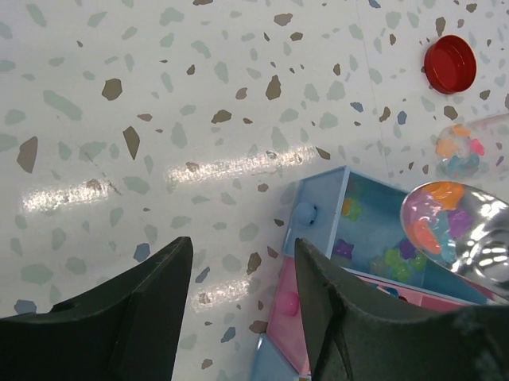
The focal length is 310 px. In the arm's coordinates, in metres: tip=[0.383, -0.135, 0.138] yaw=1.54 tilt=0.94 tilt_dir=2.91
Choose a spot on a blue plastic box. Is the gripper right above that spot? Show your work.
Blue plastic box: pixel (336, 204)
Spot straight below the gripper: (209, 231)
Offset right in the picture ≈ 0.079 m
Offset up in the picture ≈ 0.021 m
Picture right, in the arm's axes = (cos(yaw), sin(yaw)) = (cos(1.54), sin(1.54)) = (0.031, 1.000)
Picture up, in the arm's axes = (-sin(yaw), cos(yaw)) = (-1.000, 0.031)
Move = offset right × picture right + offset up × picture up = 0.079 × (0.031, 1.000) + 0.021 × (-1.000, 0.031) = (-0.019, 0.080) m
Goal = tip + move = (0.383, -0.135) + (-0.019, 0.080) = (0.364, -0.055) m
Length of the move = √((-0.019)² + 0.080²) = 0.082 m
Lined up (within 0.02 m)? 0.082 ≥ 0.02, so no
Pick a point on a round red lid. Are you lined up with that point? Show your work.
Round red lid: pixel (449, 59)
Spot straight below the gripper: (209, 231)
Offset right in the picture ≈ 0.273 m
Offset up in the picture ≈ 0.195 m
Picture right, in the arm's axes = (cos(yaw), sin(yaw)) = (cos(1.54), sin(1.54)) = (0.031, 1.000)
Picture up, in the arm's axes = (-sin(yaw), cos(yaw)) = (-1.000, 0.031)
Move = offset right × picture right + offset up × picture up = 0.273 × (0.031, 1.000) + 0.195 × (-1.000, 0.031) = (-0.187, 0.279) m
Goal = tip + move = (0.383, -0.135) + (-0.187, 0.279) = (0.196, 0.144) m
Length of the move = √((-0.187)² + 0.279²) = 0.336 m
Lined up (within 0.02 m)? 0.336 ≥ 0.02, so no
